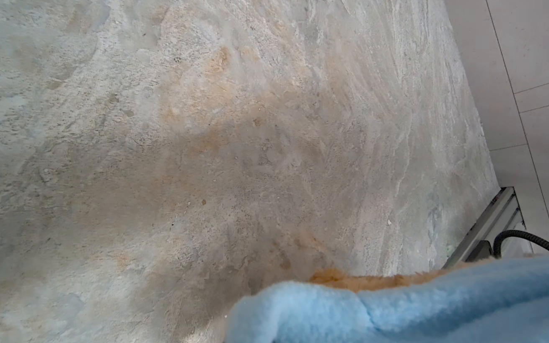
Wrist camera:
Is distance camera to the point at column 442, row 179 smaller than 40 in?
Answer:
yes
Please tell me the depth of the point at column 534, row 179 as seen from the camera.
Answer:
approx. 25.0 in
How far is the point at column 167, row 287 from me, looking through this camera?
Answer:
approx. 7.5 in
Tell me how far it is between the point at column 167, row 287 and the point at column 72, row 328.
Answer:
approx. 2.3 in
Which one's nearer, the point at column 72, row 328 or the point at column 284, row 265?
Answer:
the point at column 72, row 328
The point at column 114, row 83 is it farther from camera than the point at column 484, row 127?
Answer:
no
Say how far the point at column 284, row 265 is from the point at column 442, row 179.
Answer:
approx. 13.4 in
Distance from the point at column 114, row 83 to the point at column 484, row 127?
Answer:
approx. 29.1 in
